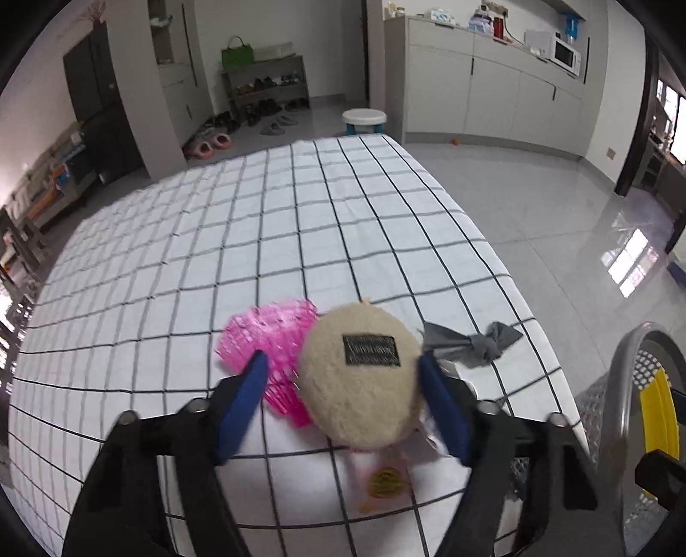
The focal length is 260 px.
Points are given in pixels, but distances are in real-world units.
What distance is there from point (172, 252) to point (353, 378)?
0.250 meters

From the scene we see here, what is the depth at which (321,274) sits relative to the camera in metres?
0.211

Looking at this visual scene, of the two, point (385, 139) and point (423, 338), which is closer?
point (423, 338)

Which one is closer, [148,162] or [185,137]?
[148,162]

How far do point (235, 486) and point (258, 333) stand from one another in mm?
99

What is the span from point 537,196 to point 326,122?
5.208 feet

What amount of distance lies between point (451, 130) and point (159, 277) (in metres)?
1.719

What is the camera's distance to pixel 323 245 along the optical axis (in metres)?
0.232

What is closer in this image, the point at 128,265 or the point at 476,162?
the point at 128,265

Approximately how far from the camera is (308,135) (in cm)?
160.2

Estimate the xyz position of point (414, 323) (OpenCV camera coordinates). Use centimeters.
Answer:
(5.0, 2.6, 17.8)

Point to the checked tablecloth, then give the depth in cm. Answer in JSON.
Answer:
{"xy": [257, 235], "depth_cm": 24.7}

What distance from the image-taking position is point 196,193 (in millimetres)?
319

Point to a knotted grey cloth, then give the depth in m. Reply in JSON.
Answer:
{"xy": [476, 343], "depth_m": 0.148}

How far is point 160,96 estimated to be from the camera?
107.1cm

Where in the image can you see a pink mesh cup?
(266, 339)

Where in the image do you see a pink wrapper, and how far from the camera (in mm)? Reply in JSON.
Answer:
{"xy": [386, 480], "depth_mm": 103}

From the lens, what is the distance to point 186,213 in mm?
289

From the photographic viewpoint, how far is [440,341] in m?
0.158

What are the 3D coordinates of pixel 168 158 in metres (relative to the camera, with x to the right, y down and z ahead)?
(-1.283, -0.943, 1.452)

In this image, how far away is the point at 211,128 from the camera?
198.6 cm
